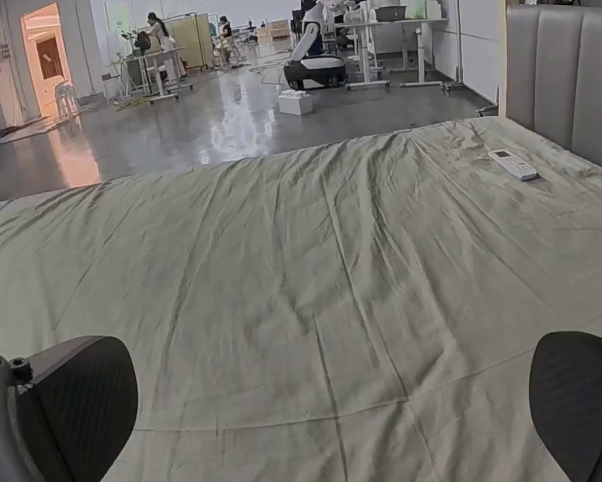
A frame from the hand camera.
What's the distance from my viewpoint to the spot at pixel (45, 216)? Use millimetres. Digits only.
868
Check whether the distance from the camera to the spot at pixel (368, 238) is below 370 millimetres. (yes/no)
no
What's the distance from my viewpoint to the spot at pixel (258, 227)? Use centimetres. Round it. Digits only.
67
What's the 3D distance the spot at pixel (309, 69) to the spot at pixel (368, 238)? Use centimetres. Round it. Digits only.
361
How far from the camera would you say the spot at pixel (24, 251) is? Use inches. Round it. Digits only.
28
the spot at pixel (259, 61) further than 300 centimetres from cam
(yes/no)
yes
